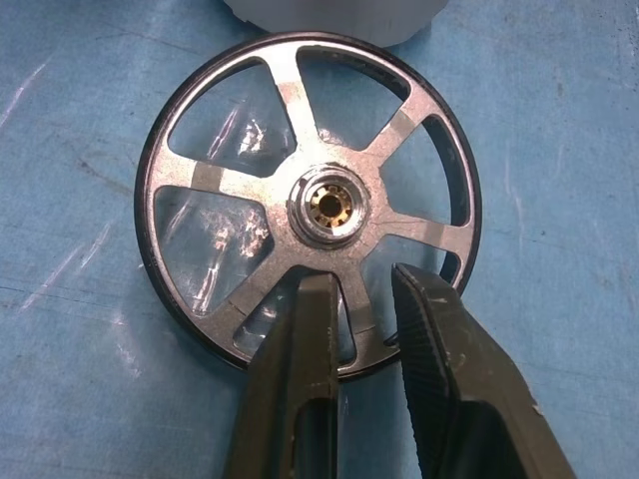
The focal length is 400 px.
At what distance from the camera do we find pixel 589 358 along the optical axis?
4.80 inches

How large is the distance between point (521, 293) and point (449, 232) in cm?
4.3

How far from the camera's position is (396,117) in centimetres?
9.8

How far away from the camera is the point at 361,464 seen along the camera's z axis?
0.098m

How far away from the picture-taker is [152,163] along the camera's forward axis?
0.089 meters

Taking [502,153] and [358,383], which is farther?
[502,153]

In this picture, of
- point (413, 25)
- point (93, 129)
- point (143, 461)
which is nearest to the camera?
point (143, 461)

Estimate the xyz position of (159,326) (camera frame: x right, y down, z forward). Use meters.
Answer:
(-0.041, 0.022, 0.101)

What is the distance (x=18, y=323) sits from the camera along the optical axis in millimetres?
95

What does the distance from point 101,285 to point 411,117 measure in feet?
0.298

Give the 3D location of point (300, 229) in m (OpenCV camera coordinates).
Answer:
(-0.005, -0.003, 0.095)

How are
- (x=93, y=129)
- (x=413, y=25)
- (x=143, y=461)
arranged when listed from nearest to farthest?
(x=143, y=461) → (x=93, y=129) → (x=413, y=25)

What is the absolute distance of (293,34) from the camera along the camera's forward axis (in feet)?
0.318

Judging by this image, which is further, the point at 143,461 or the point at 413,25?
the point at 413,25

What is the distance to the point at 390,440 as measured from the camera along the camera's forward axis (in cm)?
10.1

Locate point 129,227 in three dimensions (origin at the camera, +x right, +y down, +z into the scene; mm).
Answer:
(-52, -5, 108)

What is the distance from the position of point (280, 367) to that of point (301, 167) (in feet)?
0.162

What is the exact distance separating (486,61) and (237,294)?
137mm

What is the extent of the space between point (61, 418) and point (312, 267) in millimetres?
68

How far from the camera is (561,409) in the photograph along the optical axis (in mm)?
115

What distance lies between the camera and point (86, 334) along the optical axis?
97 mm

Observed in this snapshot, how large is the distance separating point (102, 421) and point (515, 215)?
13.7 cm
